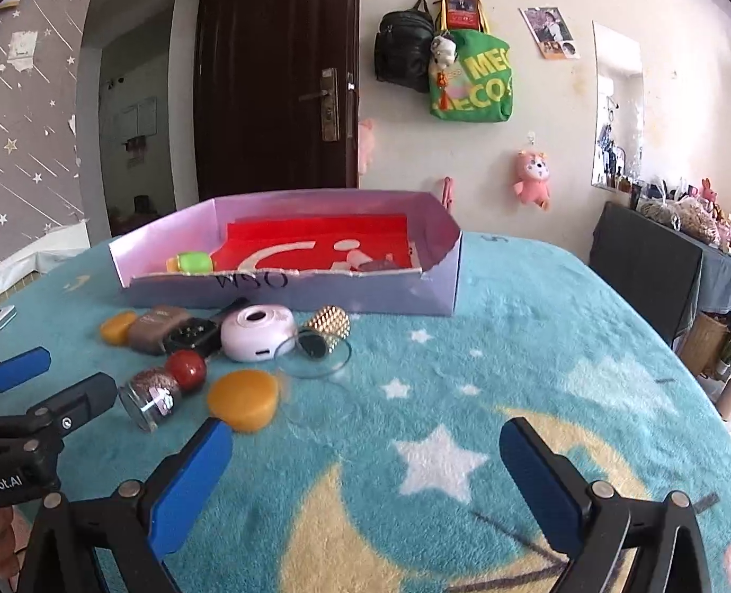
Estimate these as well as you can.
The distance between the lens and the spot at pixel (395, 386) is 17.4 centimetres.
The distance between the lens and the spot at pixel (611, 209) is 109.6 centimetres.
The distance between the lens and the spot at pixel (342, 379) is 18.1 centimetres.
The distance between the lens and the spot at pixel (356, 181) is 105.7 centimetres.
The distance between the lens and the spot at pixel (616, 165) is 107.6 centimetres.
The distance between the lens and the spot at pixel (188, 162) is 132.6 centimetres.
